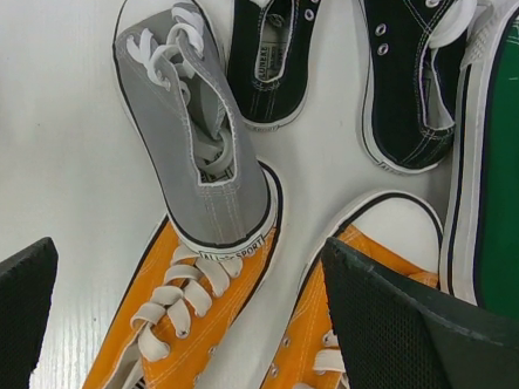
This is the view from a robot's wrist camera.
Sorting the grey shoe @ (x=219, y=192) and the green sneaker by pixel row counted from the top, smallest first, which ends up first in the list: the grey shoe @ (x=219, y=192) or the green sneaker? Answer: The grey shoe.
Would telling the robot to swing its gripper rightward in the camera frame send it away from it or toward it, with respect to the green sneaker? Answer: Toward it.
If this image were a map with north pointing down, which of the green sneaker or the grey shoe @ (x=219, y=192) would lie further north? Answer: The green sneaker.
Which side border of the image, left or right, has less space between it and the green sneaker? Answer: Right.
